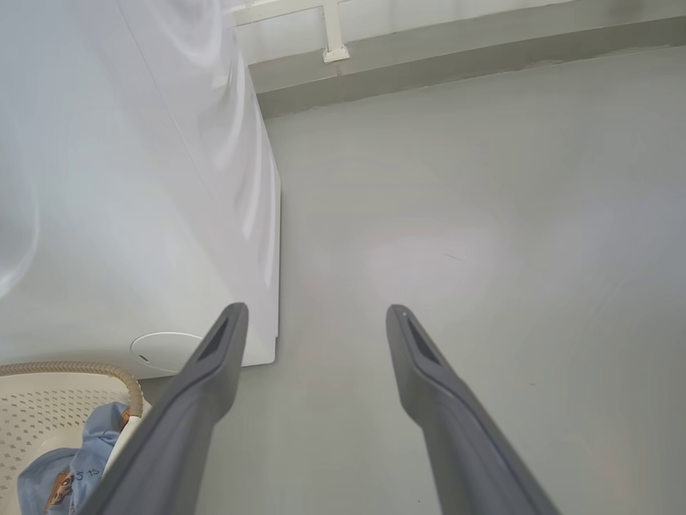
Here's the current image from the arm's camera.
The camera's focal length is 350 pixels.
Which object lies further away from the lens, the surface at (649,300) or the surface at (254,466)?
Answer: The more distant is the surface at (649,300).
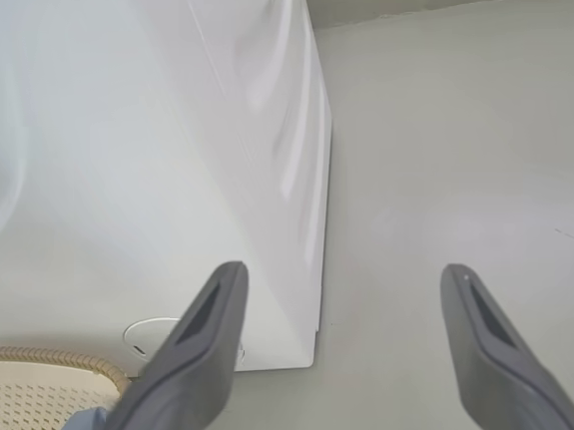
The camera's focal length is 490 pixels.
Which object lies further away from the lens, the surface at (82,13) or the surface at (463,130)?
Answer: The more distant is the surface at (463,130).
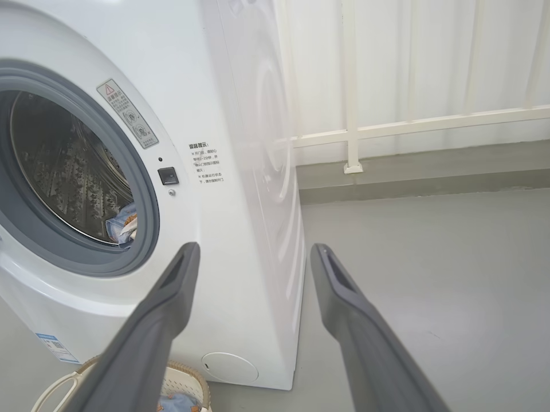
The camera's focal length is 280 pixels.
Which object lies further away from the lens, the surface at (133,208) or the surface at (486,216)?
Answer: The more distant is the surface at (486,216).
